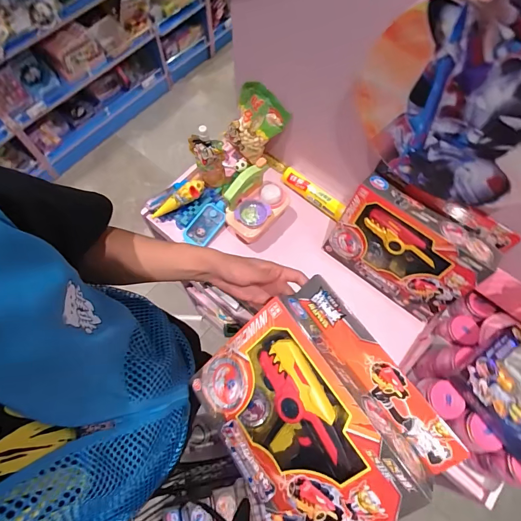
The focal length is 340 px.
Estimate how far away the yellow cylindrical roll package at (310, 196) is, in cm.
82.4
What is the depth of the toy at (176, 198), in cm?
79.3
